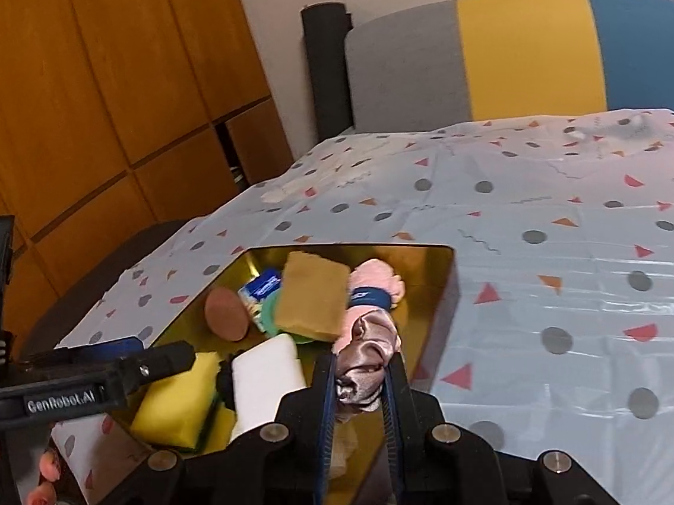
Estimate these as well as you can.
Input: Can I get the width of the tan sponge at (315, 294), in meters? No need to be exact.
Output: about 0.06 meters
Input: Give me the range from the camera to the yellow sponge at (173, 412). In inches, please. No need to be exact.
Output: about 11 inches
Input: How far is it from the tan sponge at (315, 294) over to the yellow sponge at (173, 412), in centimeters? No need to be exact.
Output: about 17 centimeters
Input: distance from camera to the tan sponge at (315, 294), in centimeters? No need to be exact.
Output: about 31 centimeters
